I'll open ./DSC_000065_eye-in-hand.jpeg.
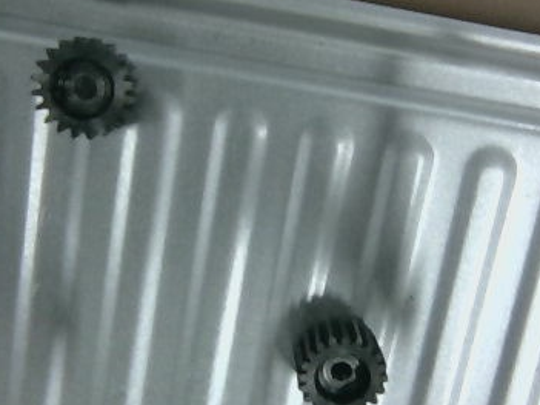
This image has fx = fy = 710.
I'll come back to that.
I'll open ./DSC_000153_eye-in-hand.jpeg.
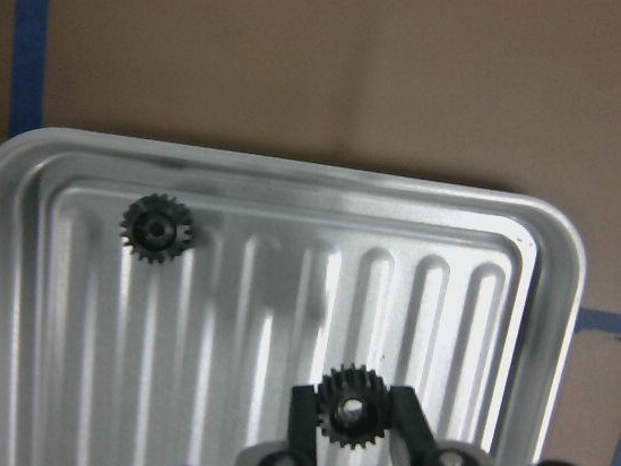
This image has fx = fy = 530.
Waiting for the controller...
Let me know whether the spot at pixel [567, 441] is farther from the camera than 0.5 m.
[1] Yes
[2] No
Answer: 2
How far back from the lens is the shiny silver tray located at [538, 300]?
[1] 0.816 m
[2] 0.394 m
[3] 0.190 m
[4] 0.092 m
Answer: 3
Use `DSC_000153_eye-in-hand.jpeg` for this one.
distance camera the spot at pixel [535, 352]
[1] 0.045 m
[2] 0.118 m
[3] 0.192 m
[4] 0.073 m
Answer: 3
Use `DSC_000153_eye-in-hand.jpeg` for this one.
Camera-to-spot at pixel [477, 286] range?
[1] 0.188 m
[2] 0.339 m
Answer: 1
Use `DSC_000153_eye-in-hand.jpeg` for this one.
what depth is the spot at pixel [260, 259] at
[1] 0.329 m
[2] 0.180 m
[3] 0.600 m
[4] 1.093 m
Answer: 2
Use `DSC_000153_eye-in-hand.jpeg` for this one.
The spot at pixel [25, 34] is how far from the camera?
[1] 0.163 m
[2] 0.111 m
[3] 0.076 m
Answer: 1
